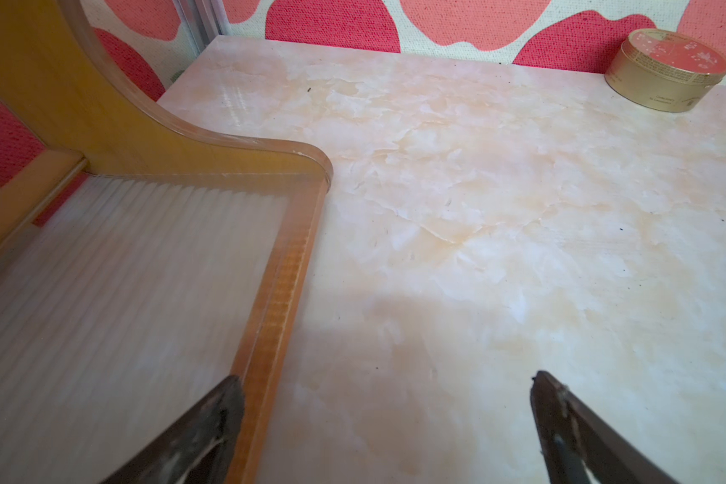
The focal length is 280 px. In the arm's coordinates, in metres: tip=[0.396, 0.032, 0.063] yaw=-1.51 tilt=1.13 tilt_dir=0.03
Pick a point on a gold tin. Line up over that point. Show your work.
Gold tin: at (666, 69)
Where the gripper would land: (375, 409)
Gap right in the image: about 0.285 m
Gap up in the image: about 0.270 m
Image right, in the arm's axes = (cos(yaw), sin(yaw)) = (cos(-1.51), sin(-1.51)) = (0.061, -0.998)
Image up, in the arm's axes = (-sin(yaw), cos(yaw)) = (0.998, 0.061)
Move = gap right * image right + gap up * image up = 0.285 * (0.061, -0.998) + 0.270 * (0.998, 0.061) = (0.287, -0.268) m
New position = tip + move = (0.396, 0.032) + (0.287, -0.268) = (0.683, -0.236) m
Length of the move = sqrt(0.287^2 + (-0.268)^2) = 0.393 m
Lined up before the move (within 0.02 m)? 0.393 >= 0.02, so no
